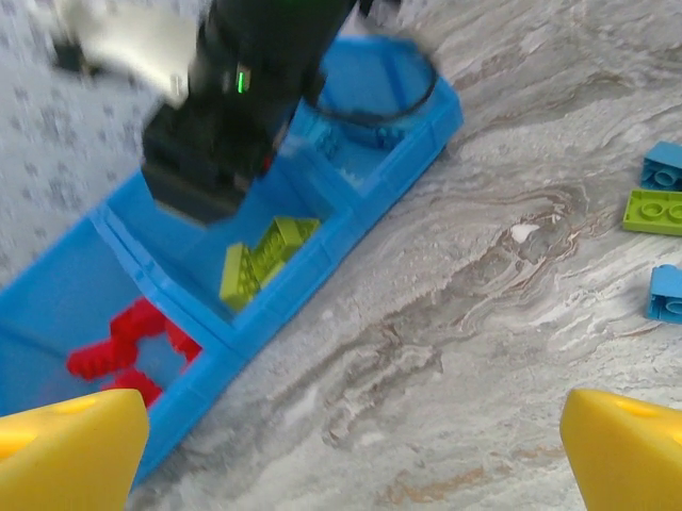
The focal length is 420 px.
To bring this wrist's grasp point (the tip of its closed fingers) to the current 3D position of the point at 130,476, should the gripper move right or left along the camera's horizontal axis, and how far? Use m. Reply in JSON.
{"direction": "left", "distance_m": 0.048}

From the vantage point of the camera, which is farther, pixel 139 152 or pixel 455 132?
pixel 139 152

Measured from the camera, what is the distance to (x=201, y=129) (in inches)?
8.76

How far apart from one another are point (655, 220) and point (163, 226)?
473 millimetres

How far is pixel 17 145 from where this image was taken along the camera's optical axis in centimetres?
48.9

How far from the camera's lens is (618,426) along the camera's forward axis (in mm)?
74

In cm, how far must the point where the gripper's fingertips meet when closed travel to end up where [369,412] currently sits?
22.6

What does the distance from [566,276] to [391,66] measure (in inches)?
10.04

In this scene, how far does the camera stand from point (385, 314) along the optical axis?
34.9 centimetres

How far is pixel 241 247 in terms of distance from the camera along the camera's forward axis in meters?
0.42

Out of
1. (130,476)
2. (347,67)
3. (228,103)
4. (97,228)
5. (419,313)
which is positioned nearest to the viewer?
(130,476)

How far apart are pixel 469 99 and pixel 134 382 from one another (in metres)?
0.45

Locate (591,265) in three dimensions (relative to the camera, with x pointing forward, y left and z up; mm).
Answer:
(301, -178, -7)

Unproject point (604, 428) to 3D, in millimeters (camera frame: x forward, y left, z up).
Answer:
(78, -49, -32)

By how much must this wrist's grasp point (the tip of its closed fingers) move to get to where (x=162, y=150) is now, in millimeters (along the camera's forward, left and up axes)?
(125, 98, 90)

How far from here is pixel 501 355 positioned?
0.951ft

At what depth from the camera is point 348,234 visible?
0.37m

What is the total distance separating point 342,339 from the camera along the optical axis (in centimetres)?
35.1

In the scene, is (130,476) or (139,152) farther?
(139,152)

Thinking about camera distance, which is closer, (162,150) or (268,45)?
(268,45)

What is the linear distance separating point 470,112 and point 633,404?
1.410ft

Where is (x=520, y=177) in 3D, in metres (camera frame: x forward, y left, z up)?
(0.376, -0.157, 0.071)

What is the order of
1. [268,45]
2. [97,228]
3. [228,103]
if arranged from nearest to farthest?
[268,45]
[228,103]
[97,228]

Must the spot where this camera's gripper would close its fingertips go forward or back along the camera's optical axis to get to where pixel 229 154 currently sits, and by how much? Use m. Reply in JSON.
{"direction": "forward", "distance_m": 0.136}

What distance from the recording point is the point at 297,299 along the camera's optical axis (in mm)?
359

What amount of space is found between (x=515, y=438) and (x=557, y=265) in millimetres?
131

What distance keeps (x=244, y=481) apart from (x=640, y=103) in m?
0.46
